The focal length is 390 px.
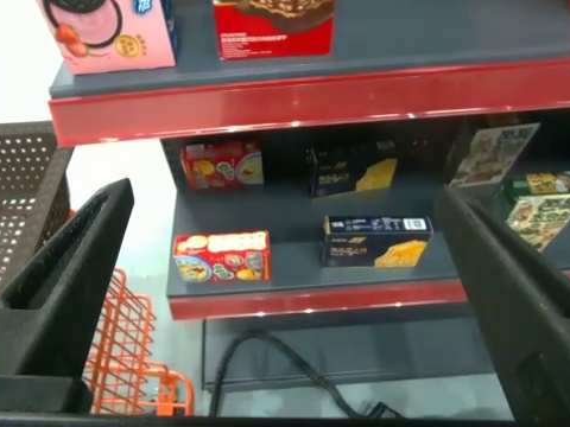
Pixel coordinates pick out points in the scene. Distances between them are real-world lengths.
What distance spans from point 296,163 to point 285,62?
49.5 centimetres

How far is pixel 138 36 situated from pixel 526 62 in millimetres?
328

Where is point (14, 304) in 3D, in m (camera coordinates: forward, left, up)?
(0.079, 0.059, -0.020)

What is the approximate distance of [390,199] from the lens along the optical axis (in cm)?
81.3

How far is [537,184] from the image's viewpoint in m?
0.614

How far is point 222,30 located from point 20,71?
227.5 cm

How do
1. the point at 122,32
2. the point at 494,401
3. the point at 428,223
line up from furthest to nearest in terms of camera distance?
the point at 494,401 → the point at 428,223 → the point at 122,32

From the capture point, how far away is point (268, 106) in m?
0.336

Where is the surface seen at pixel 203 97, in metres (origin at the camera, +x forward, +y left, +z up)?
(0.325, 0.069, 0.098)

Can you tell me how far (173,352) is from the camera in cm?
111.1

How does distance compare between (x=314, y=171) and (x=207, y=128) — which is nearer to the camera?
(x=207, y=128)

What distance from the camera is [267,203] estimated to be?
2.652 feet

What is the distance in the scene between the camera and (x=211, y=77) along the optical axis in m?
0.328

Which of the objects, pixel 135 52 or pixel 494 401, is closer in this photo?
pixel 135 52

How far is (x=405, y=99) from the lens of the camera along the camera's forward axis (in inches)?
13.67

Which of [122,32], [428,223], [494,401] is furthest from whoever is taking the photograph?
[494,401]

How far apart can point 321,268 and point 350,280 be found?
0.057 meters

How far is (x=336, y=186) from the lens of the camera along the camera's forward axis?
2.609 ft

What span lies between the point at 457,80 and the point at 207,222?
548mm

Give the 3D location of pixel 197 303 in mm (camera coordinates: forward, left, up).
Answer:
(724, 166, -170)

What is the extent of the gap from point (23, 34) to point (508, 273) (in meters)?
2.921

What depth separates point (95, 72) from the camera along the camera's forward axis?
0.332 m

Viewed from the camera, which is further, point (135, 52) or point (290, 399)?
point (290, 399)
